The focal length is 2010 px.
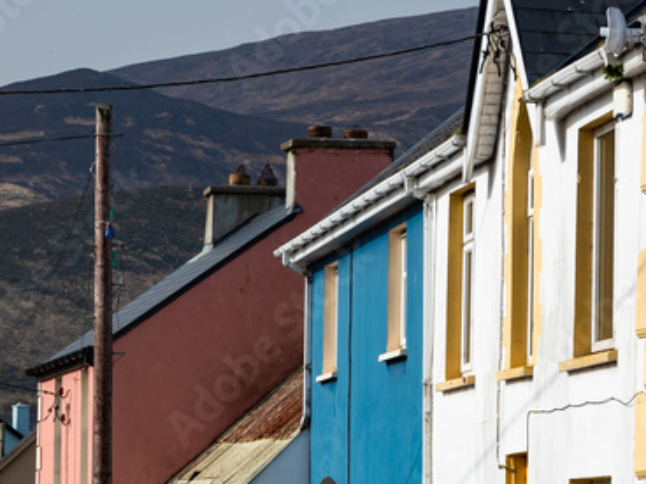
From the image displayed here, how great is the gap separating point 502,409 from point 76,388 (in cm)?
1669

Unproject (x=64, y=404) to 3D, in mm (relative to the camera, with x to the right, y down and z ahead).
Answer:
(-4306, 2709, 33603)

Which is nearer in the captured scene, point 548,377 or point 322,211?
point 548,377

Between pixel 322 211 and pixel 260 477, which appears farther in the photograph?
pixel 322 211

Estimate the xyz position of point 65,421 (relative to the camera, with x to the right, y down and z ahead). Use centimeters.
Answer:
(-427, 300, 3352)

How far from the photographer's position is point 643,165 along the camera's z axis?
1346 cm

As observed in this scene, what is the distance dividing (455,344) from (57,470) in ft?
55.8

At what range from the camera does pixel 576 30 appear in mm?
15310

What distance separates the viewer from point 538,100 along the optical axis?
15261 millimetres

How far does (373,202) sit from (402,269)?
783mm

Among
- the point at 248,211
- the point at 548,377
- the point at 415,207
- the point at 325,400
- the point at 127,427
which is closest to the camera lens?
the point at 548,377

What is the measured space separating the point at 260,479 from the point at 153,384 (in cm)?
497

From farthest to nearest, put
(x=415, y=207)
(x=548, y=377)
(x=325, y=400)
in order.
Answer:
1. (x=325, y=400)
2. (x=415, y=207)
3. (x=548, y=377)

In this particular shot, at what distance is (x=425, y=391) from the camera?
19224 millimetres

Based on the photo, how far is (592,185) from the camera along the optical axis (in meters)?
14.9

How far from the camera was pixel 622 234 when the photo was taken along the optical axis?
1388 cm

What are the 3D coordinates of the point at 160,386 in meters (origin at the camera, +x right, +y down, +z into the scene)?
(-2.34, 2.09, 29.07)

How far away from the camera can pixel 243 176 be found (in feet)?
112

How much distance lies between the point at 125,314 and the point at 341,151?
4053 millimetres

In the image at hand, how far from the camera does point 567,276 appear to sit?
1501 cm

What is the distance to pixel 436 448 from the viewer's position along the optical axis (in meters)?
18.9

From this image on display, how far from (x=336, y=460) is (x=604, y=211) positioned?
930cm

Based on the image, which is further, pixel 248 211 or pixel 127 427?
pixel 248 211
